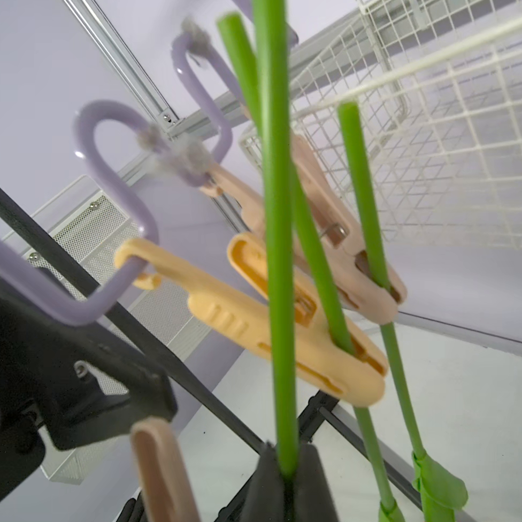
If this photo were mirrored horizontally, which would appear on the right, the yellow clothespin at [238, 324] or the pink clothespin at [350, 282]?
the yellow clothespin

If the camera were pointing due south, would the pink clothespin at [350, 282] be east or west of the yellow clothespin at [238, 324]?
west

